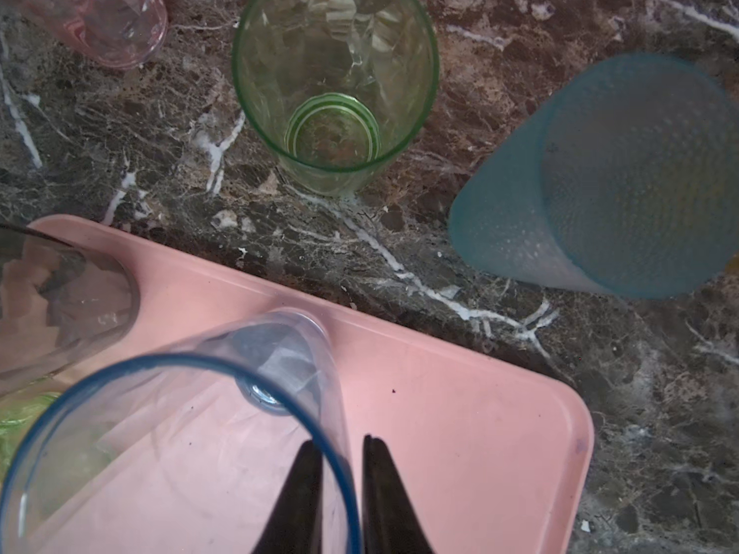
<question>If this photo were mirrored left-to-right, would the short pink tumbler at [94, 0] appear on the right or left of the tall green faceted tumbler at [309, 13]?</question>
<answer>right</answer>
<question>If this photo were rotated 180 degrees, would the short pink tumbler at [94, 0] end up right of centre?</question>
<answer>yes</answer>
